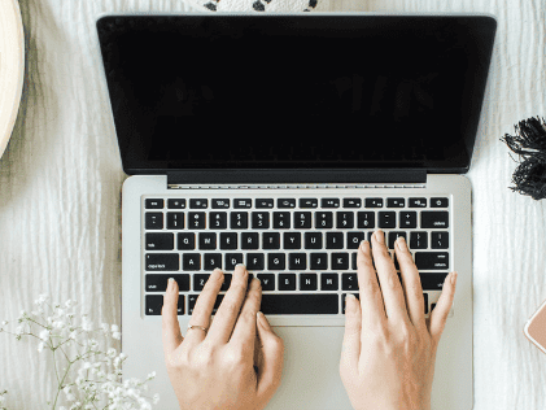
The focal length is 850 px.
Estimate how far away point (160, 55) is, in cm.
68.9
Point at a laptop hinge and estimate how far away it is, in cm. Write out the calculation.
Pixel: (293, 177)
Endpoints: (169, 177), (426, 177)
Apparent span = 426 - 169 = 257 px
True span ≈ 22.6 cm
Depth = focal length * true span / apparent span = 850 * 22.6 / 257 = 74.7 cm
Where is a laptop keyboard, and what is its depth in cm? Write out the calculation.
Pixel: (285, 245)
Endpoints: (144, 253), (448, 238)
Apparent span = sqrt((448 - 144)^2 + (253 - 238)^2) = 304 px
True span ≈ 26.7 cm
Depth = focal length * true span / apparent span = 850 * 26.7 / 304 = 74.7 cm
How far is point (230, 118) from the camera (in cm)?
71.7
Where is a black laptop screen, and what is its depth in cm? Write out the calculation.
Pixel: (297, 90)
Endpoints: (110, 90), (484, 90)
Apparent span = 484 - 110 = 374 px
True span ≈ 30.9 cm
Depth = focal length * true span / apparent span = 850 * 30.9 / 374 = 70.2 cm
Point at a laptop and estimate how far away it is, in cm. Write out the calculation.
Pixel: (293, 174)
Endpoints: (114, 122), (468, 222)
Apparent span = sqrt((468 - 114)^2 + (222 - 122)^2) = 368 px
True span ≈ 31.8 cm
Depth = focal length * true span / apparent span = 850 * 31.8 / 368 = 73.5 cm
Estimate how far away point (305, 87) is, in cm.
70.2
